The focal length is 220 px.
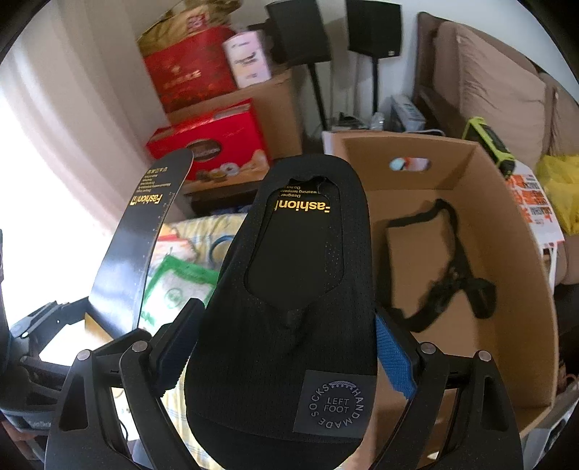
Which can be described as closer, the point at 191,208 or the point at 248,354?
the point at 248,354

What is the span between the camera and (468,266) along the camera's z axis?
223 millimetres

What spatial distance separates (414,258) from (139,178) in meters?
0.582

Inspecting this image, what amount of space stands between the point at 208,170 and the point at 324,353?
2.054 ft

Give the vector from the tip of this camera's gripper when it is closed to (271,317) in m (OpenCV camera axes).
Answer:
(-0.007, 0.000, -0.028)

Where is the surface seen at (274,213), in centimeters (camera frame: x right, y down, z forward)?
(-0.6, -1.7, 13.7)

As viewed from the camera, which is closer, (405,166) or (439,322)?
(439,322)

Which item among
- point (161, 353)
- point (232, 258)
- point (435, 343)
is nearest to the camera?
point (161, 353)

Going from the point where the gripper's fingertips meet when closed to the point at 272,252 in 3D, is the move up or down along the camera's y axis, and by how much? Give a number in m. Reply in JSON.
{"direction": "up", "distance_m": 0.030}

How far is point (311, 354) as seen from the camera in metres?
0.088

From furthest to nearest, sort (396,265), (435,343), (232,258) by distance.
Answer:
(396,265) → (435,343) → (232,258)

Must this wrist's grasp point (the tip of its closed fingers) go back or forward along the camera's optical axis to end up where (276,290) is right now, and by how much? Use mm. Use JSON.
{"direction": "back", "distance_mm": 19}

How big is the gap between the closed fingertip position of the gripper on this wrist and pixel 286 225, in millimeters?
46

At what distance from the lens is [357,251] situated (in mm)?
113

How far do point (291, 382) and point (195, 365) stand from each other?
46 millimetres

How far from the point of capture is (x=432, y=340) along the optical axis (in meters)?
0.204

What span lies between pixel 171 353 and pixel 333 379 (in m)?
0.066

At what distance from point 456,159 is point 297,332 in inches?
13.50

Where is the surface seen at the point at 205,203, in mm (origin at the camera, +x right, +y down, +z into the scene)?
(-253, -119, 681)

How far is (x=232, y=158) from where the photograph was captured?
1.882 feet

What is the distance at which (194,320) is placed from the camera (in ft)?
0.310

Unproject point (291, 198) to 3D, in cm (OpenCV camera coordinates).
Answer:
(0.5, -2.7, 14.2)

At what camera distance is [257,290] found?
112mm

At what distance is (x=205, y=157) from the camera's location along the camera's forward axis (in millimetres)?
565

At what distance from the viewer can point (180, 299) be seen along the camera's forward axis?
0.264 meters

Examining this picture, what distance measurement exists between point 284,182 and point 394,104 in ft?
2.973

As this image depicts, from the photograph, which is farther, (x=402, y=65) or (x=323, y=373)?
(x=402, y=65)
